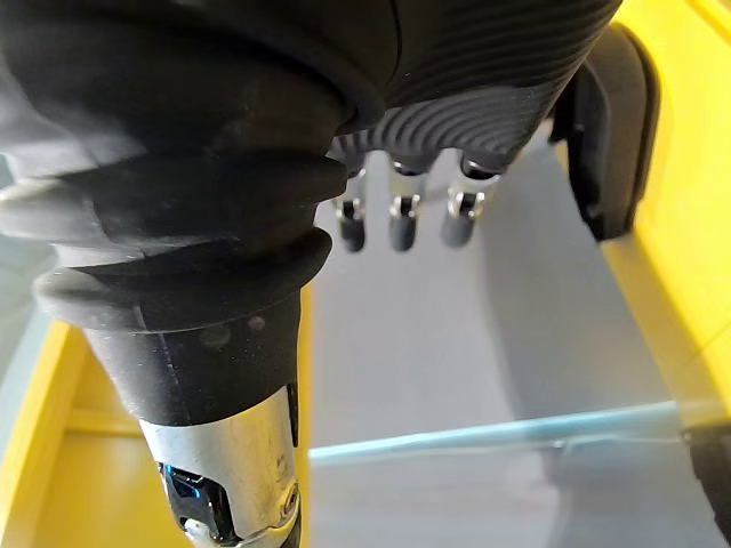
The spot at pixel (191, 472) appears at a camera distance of 7.9 cm.
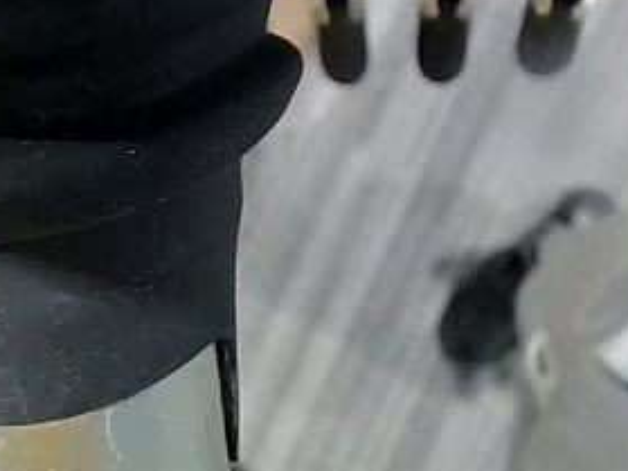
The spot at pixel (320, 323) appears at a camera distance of 65.8 cm.
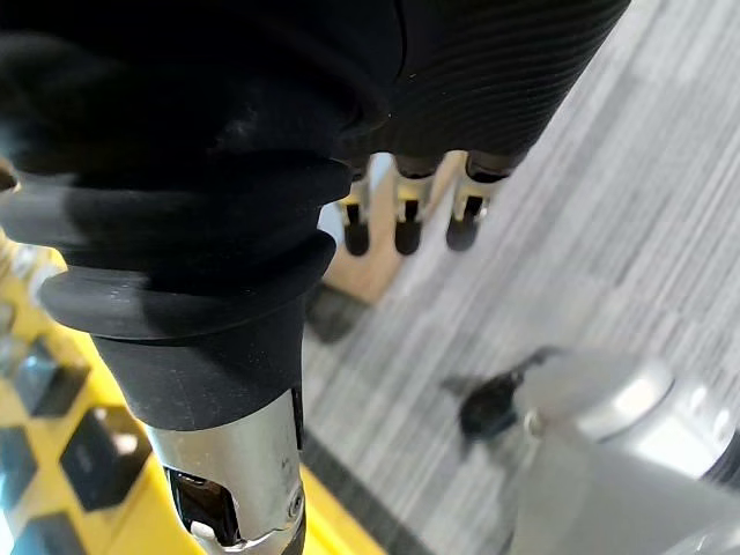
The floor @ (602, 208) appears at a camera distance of 56.1 cm.
